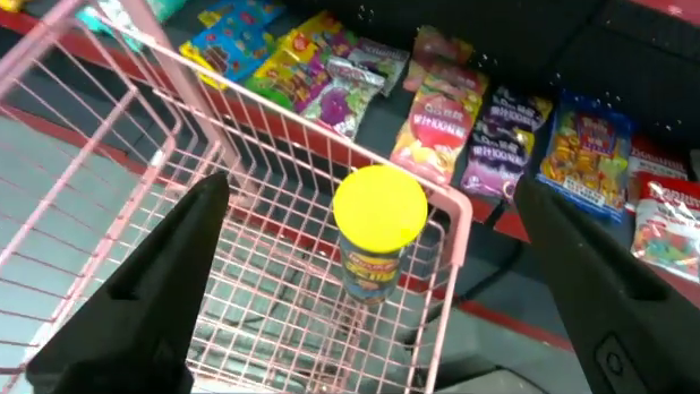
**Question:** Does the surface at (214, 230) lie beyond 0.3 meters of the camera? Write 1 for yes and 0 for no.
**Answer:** 0

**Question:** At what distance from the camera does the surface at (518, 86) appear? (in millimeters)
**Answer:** 736 millimeters.

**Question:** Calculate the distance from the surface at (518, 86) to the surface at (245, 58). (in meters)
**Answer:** 0.520 meters.

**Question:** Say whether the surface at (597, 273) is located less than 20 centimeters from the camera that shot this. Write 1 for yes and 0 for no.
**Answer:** 1

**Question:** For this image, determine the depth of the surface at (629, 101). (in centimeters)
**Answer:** 70.1 centimeters.

